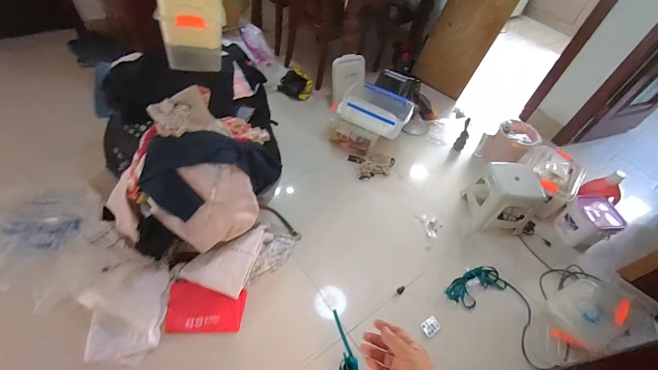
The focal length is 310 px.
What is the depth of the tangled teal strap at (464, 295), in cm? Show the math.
Opposite edges: (450, 300), (497, 271)
Physical span ≈ 23.3 cm
Span in the image = √((497 - 450)² + (300 - 271)²) = 55 px
Distance from the camera = focal length × physical span / span in the image = 310 × 23.3 / 55 = 131.3 cm
